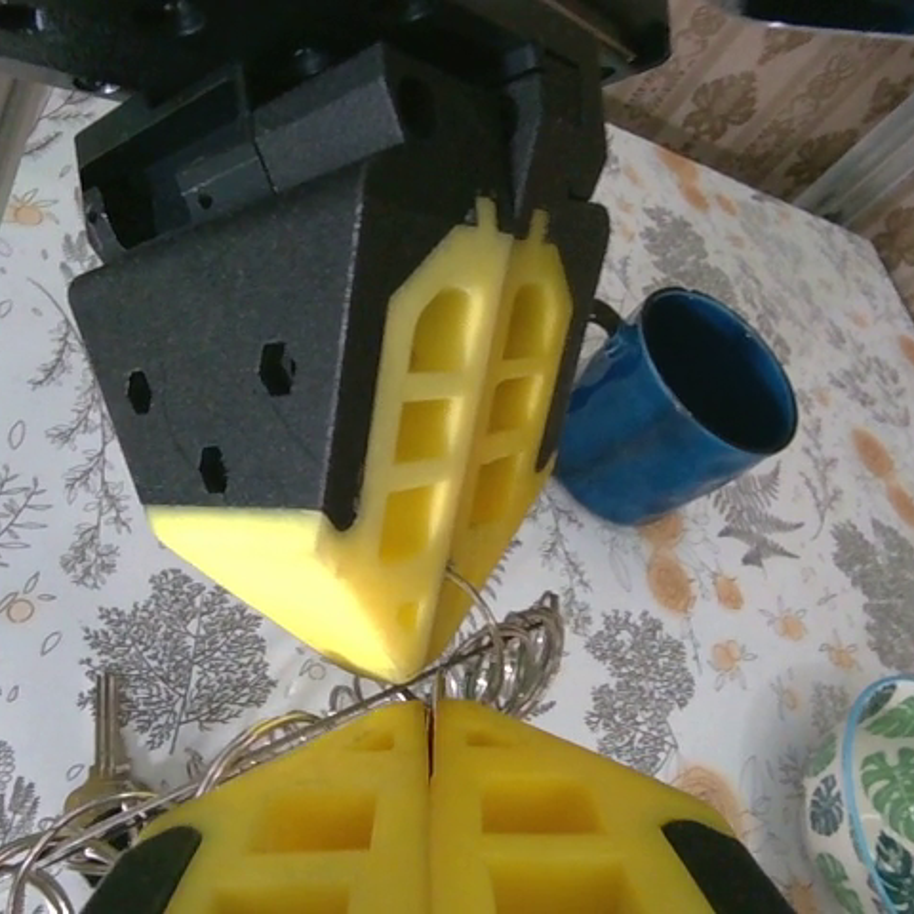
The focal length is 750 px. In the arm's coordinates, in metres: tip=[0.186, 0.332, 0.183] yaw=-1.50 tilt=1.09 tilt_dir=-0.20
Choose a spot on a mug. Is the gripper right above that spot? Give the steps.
Mug: pixel (671, 408)
Where the gripper would land: (168, 862)
Error right in the picture ≈ 0.156 m
Error up in the picture ≈ 0.159 m
Picture right, in the arm's axes = (cos(yaw), sin(yaw)) = (cos(-1.50), sin(-1.50)) = (0.071, -0.997)
Picture up, in the arm's axes = (-sin(yaw), cos(yaw)) = (0.997, 0.071)
Move = error right × picture right + error up × picture up = 0.156 × (0.071, -0.997) + 0.159 × (0.997, 0.071) = (0.170, -0.144) m
Goal = tip + move = (0.186, 0.332) + (0.170, -0.144) = (0.356, 0.188) m
Distance to move = √(0.170² + (-0.144)²) = 0.223 m
Lined up (within 0.02 m)? 0.223 ≥ 0.02, so no
